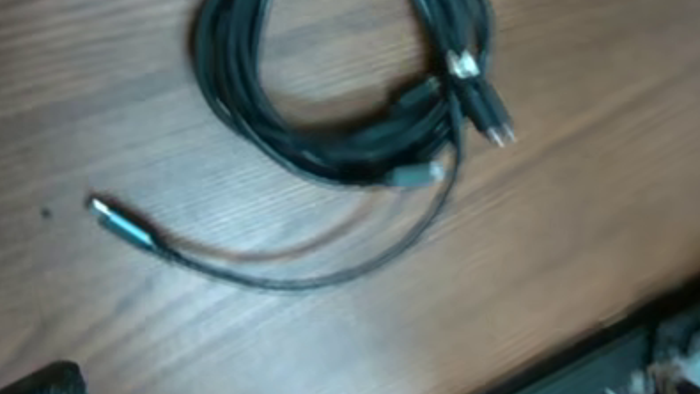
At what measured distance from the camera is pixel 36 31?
208 millimetres

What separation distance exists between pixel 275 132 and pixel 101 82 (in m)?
0.070

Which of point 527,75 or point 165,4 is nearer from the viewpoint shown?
point 165,4

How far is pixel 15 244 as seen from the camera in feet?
0.793

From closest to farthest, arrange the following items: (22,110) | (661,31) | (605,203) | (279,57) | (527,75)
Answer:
1. (22,110)
2. (279,57)
3. (527,75)
4. (661,31)
5. (605,203)

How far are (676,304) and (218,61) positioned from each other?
0.419 metres

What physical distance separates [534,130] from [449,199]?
6.3 centimetres

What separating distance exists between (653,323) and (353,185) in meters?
0.320

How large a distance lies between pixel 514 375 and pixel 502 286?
0.326ft

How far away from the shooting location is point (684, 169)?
40.0 cm

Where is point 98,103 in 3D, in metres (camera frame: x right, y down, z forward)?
(-0.098, -0.036, 0.228)

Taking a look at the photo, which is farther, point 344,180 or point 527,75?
point 527,75

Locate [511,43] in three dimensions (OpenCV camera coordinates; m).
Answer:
(0.082, -0.078, 0.290)

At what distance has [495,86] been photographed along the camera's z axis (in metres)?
0.300

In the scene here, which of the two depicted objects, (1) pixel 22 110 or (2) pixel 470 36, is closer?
(1) pixel 22 110

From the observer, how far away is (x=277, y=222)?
0.287 meters

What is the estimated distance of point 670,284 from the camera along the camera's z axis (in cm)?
46.8

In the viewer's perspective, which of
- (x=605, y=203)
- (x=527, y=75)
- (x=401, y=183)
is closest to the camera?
(x=401, y=183)

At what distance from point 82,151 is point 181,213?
0.165ft

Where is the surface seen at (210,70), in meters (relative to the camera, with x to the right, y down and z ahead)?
(-0.055, -0.050, 0.231)

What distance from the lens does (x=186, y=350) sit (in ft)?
0.992

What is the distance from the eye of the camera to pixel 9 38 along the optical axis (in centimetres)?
20.6

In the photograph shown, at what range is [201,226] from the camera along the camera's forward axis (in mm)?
271
